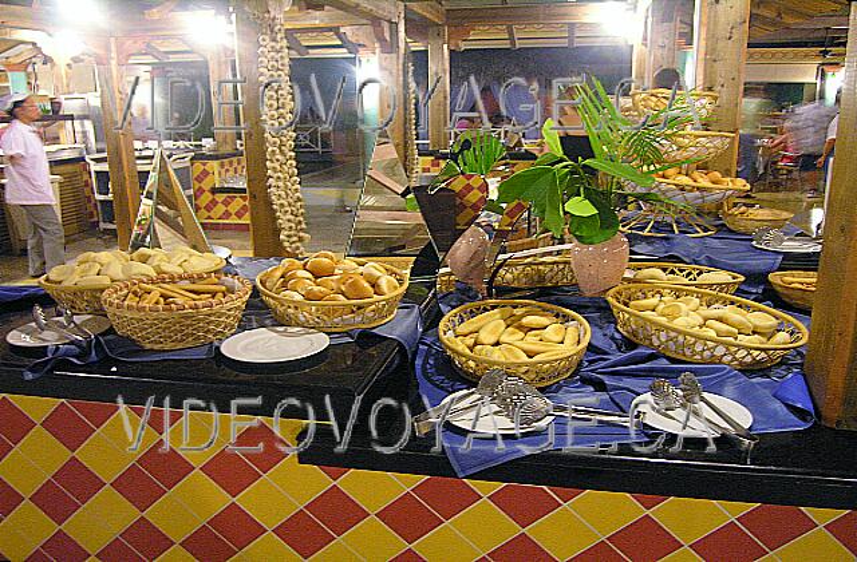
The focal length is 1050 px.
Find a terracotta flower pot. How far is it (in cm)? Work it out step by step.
Position in the image: (600, 264)
Endpoints: (577, 284), (627, 241)
Size in the image = sqrt((627 - 577)^2 + (284 - 241)^2) = 66 px
Physical size ≈ 18.0 cm
Distance from the camera = focal length * physical size / size in the image = 1050 * 18.0 / 66 = 286.4 cm
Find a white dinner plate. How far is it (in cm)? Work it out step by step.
Position in the image: (488, 418)
Endpoints: (442, 403), (542, 430)
Size in the image = sqrt((542 - 442)^2 + (430 - 403)^2) = 104 px
Physical size ≈ 23.1 cm
Distance from the camera = focal length * physical size / size in the image = 1050 * 23.1 / 104 = 233.2 cm
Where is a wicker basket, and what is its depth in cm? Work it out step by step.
Position in the image: (691, 337)
Endpoints: (613, 311), (796, 348)
Size in the image = sqrt((796 - 613)^2 + (348 - 311)^2) = 187 px
Physical size ≈ 46.4 cm
Distance from the camera = focal length * physical size / size in the image = 1050 * 46.4 / 187 = 260.5 cm
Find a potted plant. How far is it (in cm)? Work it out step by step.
Position in the image: (593, 182)
Endpoints: (580, 287), (620, 115)
Size in the image = sqrt((620 - 580)^2 + (287 - 115)^2) = 177 px
Physical size ≈ 48.3 cm
Distance from the camera = focal length * physical size / size in the image = 1050 * 48.3 / 177 = 286.5 cm
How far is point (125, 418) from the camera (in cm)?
269.5
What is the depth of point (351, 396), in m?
2.397
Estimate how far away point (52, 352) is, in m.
2.598
